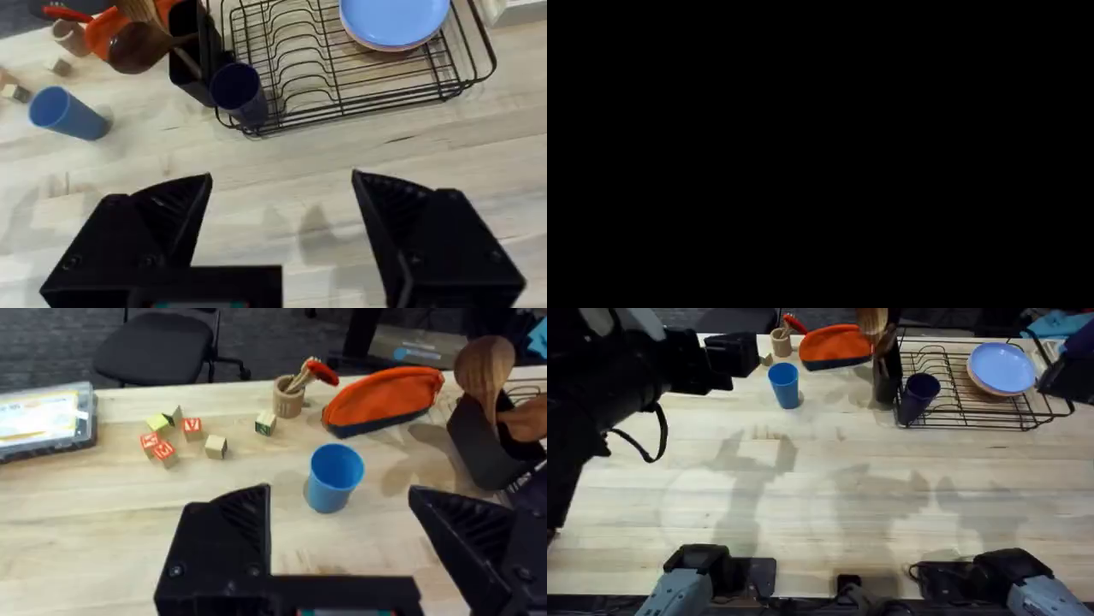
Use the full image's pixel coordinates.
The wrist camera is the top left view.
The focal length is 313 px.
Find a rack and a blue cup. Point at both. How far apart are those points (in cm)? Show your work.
Rack: pixel (343, 77), depth ≈ 55.4 cm
Blue cup: pixel (69, 113), depth ≈ 52.3 cm
Gap across the image ≈ 46.9 cm
Depth gap = 55.4 − 52.3 = 3.1 cm
Distance = √(gap across the image² + depth gap²) = √(46.9² + 3.1²) = 47.0 cm
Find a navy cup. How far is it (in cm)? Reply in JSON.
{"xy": [239, 92], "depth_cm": 50.8}
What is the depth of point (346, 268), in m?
0.470
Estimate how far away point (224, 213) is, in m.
0.526
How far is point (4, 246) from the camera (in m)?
0.577
